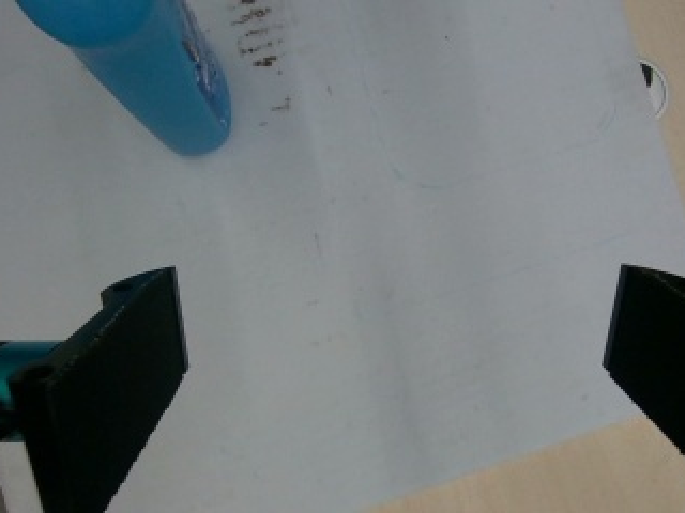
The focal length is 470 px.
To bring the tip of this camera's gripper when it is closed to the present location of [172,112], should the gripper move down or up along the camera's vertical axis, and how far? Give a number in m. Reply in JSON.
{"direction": "up", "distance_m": 0.079}

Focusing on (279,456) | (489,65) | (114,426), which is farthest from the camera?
(489,65)

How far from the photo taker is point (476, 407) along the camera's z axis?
322mm

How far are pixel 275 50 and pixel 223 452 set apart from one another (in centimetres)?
27.5

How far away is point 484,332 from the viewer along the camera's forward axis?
32.4cm

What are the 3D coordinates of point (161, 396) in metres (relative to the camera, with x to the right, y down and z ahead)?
(-0.035, 0.027, 0.089)

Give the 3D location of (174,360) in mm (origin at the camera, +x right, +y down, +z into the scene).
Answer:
(-35, 21, 96)

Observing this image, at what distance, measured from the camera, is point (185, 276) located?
1.019ft

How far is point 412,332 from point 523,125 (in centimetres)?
16.9

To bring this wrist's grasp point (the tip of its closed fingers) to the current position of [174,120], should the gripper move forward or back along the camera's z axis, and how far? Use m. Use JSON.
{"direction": "forward", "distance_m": 0.128}

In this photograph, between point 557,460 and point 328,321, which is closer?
point 328,321

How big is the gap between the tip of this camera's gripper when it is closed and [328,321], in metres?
0.21

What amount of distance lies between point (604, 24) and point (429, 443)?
33.1 cm

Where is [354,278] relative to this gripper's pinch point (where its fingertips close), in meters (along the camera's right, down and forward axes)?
(-0.001, 0.009, 0.206)

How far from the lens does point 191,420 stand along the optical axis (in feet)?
1.01

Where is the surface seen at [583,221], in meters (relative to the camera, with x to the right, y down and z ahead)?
(0.174, -0.026, 0.334)

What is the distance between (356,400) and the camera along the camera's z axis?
1.035ft

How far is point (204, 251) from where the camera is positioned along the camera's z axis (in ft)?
1.02

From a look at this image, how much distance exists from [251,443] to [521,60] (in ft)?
1.08

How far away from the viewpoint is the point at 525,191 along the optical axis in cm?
33.1

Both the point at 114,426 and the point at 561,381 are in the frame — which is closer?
the point at 114,426

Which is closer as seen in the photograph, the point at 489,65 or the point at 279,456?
the point at 279,456

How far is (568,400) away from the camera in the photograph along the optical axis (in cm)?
32.7

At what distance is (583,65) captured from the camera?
0.34 m

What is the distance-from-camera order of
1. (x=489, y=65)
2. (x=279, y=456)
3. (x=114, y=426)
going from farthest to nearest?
(x=489, y=65) → (x=279, y=456) → (x=114, y=426)

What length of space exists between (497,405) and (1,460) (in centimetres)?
32.8

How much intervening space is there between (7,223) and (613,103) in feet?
1.41
